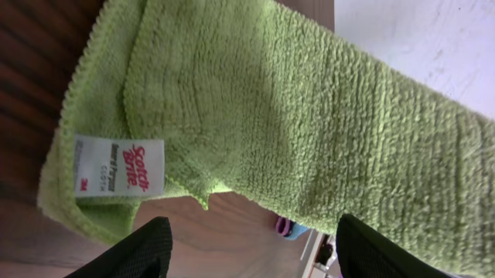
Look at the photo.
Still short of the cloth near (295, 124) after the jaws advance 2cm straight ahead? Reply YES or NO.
YES
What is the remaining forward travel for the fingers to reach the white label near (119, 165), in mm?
7mm in the pointing direction.
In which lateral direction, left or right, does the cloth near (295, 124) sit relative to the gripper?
I'd say right.
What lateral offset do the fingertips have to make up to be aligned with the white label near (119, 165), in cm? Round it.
Roughly 5cm left.
